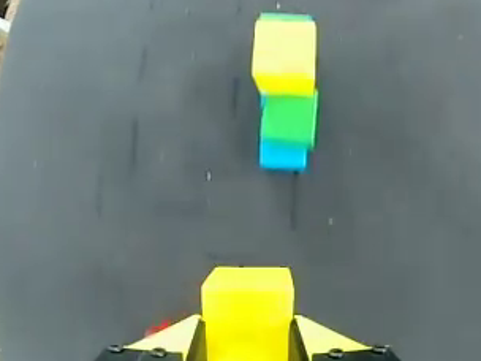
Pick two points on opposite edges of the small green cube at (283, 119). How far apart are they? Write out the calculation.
Actual size ≈ 3.0 cm
Endpoints: (261, 119), (315, 119)
Size in the image = 315 - 261 = 54 px
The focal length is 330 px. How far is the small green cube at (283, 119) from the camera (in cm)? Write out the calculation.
Distance from the camera = focal length · actual size / size in the image = 330 · 3.0 / 54 = 18.3 cm
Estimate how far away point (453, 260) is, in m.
0.212
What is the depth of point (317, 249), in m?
0.233
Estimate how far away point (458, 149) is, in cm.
21.3
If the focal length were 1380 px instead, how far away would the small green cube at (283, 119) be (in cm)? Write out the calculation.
Distance from the camera = focal length · actual size / size in the image = 1380 · 3.0 / 54 = 76.7 cm
